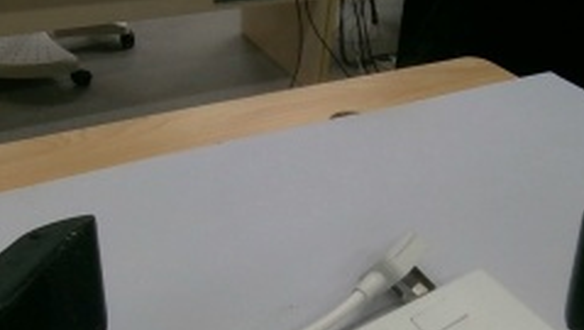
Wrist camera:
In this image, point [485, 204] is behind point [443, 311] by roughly 11.9 centimeters.
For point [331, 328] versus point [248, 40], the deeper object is point [248, 40].
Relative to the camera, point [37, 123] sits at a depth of 151.5 centimeters.
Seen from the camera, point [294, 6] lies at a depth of 168.0 centimeters.
